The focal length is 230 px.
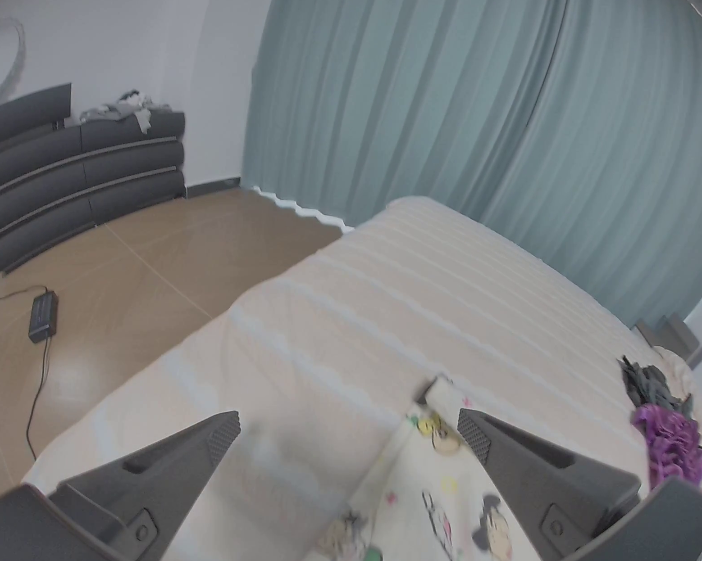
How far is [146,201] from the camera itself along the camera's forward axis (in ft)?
3.431

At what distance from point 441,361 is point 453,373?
0.055ft

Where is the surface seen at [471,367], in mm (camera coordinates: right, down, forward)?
(133, 94, 230)

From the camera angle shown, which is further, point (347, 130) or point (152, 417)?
point (347, 130)

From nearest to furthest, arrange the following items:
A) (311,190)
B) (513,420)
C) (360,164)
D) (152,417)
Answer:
(152,417) < (513,420) < (360,164) < (311,190)

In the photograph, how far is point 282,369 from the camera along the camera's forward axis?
0.571 feet

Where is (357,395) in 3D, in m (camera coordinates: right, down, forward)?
(0.006, 0.092, 0.173)

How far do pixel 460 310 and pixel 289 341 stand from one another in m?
0.242

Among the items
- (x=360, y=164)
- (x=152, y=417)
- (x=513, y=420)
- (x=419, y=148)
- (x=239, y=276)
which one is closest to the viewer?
(x=152, y=417)

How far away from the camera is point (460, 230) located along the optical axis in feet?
2.220

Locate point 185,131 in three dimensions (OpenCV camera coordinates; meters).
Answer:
(-0.972, -0.909, 1.082)

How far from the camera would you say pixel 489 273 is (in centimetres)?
47.4

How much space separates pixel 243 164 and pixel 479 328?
6.180 feet

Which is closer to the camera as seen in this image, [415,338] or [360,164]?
[415,338]

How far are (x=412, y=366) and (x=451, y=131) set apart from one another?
1.215m

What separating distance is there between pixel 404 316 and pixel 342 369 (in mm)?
113

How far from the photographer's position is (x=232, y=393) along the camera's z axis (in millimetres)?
146

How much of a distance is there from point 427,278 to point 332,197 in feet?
4.082

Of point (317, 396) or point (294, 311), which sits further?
point (294, 311)

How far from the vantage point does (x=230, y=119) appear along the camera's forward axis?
1284mm

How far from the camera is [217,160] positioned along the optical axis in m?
1.399

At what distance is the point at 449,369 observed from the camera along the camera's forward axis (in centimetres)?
22.0

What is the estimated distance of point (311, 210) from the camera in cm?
156.7
